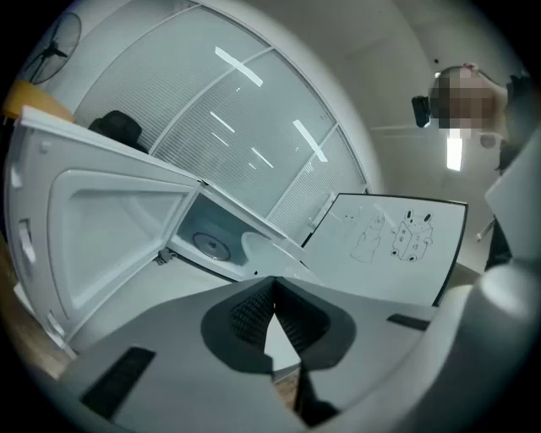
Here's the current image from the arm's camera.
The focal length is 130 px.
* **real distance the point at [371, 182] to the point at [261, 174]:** 197 centimetres
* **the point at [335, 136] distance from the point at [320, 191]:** 71 centimetres
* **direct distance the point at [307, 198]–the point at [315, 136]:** 68 centimetres
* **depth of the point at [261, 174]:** 108 centimetres
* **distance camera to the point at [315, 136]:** 119 centimetres
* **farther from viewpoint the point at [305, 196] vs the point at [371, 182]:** the point at [371, 182]
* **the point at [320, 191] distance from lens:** 142 centimetres
